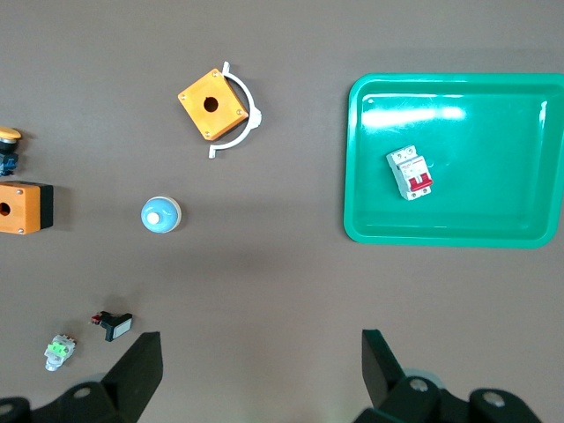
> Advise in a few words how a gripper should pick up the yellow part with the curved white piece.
Grip the yellow body by opposite sides
> What is the distance between the green tray near x=423, y=233 and point x=419, y=70, measured point to point?
Just about 25.7 centimetres.
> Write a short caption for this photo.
Robot gripper above scattered electrical parts and a tray
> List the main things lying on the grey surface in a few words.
Tray, circuit breaker, yellow and orange box-like parts, blue round object, small fittings
